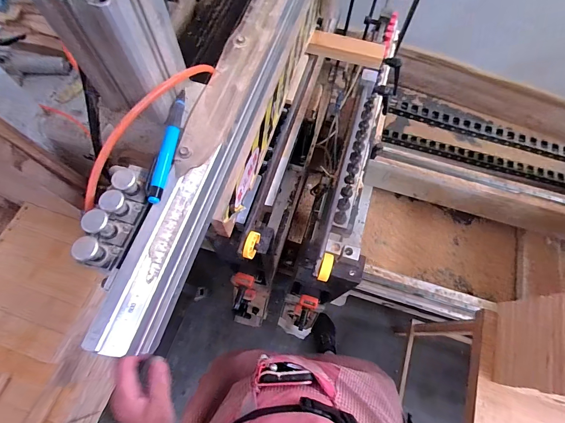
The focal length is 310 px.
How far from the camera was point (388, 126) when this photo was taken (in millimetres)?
1817

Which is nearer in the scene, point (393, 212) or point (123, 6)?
point (123, 6)

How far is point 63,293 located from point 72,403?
0.223m

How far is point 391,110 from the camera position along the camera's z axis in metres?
1.380

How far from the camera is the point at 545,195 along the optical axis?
4.094 feet

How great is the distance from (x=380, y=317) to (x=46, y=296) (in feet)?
3.893

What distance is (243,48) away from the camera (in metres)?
0.359

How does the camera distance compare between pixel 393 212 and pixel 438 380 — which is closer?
pixel 438 380

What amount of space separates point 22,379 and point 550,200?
171.8 cm

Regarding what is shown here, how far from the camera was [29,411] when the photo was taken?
1.702ft

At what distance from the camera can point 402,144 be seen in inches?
62.19

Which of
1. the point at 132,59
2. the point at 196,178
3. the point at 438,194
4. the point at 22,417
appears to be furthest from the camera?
the point at 438,194

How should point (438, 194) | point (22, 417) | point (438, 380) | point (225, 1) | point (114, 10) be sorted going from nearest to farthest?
1. point (114, 10)
2. point (22, 417)
3. point (225, 1)
4. point (438, 380)
5. point (438, 194)

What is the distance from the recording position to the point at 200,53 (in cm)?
64.1

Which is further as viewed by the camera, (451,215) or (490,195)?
(451,215)

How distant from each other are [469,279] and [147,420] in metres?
1.479

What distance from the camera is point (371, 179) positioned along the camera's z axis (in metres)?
1.469

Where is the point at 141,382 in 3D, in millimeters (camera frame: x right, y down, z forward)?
(-166, 202, 366)

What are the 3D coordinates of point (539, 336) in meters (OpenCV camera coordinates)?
(0.506, 0.247, 0.611)

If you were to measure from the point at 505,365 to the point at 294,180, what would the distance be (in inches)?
28.77

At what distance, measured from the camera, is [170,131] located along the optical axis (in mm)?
304

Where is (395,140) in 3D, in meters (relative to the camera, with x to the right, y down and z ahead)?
(0.576, -0.363, 1.576)

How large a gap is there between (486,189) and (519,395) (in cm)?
88.8
